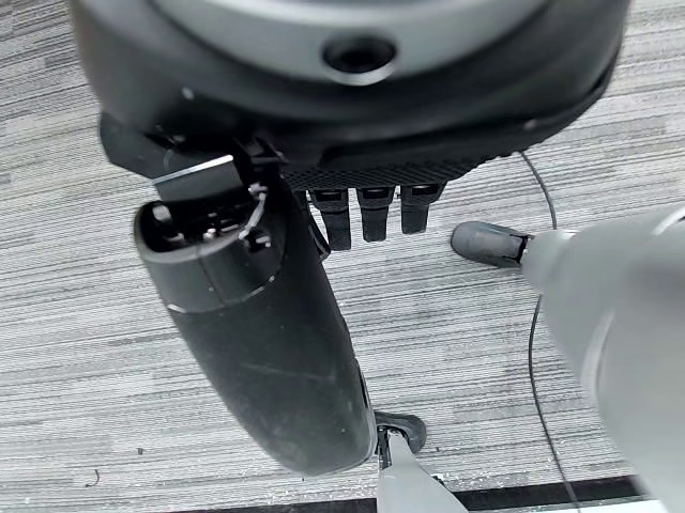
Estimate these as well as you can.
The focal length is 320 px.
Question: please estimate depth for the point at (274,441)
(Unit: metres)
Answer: 0.079 metres.

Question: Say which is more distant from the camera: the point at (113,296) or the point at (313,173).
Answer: The point at (113,296).

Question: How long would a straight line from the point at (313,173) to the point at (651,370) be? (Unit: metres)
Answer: 0.187 metres.

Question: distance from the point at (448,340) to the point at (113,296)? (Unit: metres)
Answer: 0.602 metres.

